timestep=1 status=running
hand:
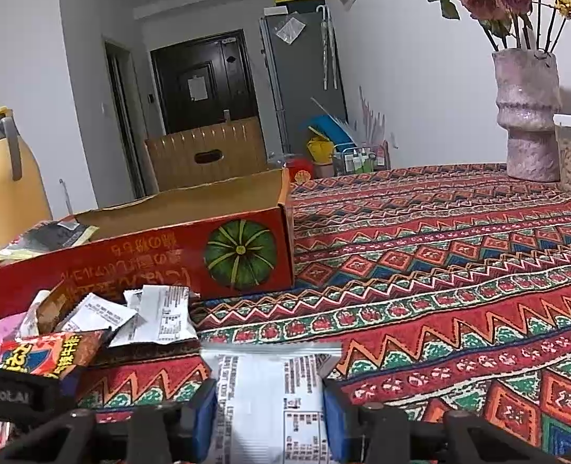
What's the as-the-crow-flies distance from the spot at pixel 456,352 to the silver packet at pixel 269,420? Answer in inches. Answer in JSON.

{"value_in": 5.1}

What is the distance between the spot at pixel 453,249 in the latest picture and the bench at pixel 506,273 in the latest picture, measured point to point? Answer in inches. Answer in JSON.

{"value_in": 2.9}

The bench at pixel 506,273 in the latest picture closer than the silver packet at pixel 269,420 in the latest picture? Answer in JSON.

{"value": false}

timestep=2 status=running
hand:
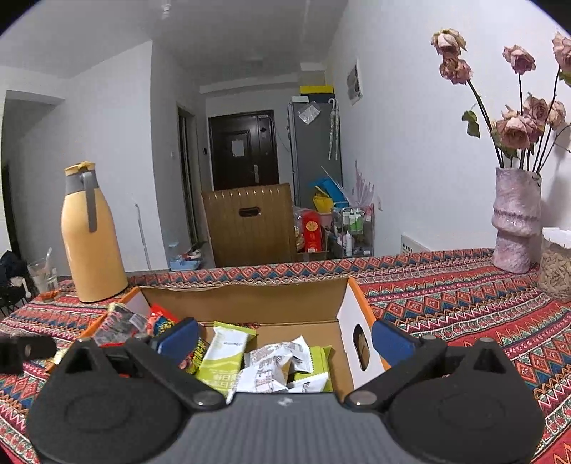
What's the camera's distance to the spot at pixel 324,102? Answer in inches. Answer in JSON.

{"value_in": 104.0}

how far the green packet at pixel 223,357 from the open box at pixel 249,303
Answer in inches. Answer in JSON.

{"value_in": 4.2}

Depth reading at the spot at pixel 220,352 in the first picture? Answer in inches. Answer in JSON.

{"value_in": 5.5}

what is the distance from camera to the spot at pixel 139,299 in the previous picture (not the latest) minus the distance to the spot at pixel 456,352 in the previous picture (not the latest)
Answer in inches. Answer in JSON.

{"value_in": 3.7}

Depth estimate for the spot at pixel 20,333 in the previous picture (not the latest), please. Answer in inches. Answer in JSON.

{"value_in": 10.5}

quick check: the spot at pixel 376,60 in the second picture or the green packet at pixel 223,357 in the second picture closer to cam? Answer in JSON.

{"value": "green packet at pixel 223,357 in the second picture"}

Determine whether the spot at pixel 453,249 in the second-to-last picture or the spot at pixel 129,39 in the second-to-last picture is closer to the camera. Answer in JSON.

{"value": "spot at pixel 453,249 in the second-to-last picture"}

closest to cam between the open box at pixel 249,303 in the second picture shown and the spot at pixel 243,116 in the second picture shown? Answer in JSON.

{"value": "open box at pixel 249,303 in the second picture shown"}

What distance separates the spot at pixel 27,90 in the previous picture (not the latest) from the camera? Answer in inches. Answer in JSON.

{"value_in": 95.4}

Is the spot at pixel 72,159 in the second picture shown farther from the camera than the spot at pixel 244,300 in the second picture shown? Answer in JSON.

{"value": true}

